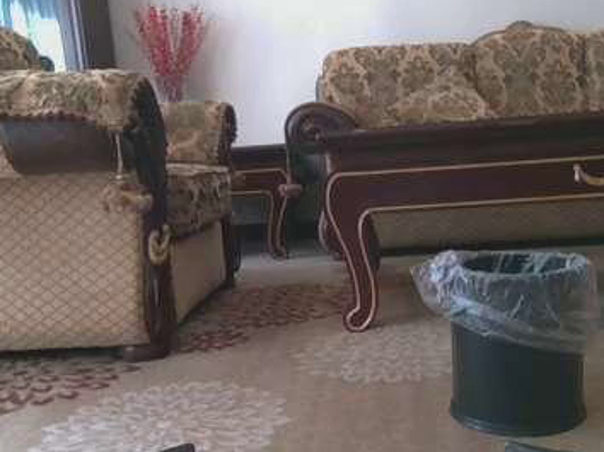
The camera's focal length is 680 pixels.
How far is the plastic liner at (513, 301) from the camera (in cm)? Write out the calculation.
Actual size ≈ 26.9 cm
Edge pixels: (425, 300), (597, 303)
Size in pixels = √((597 − 425)² + (303 − 300)²) = 172 px
Depth = focal length × actual size ÷ size in pixels = 680 × 26.9 ÷ 172 = 106.3 cm
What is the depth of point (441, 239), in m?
2.83
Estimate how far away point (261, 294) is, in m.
2.31
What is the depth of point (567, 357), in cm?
105.8
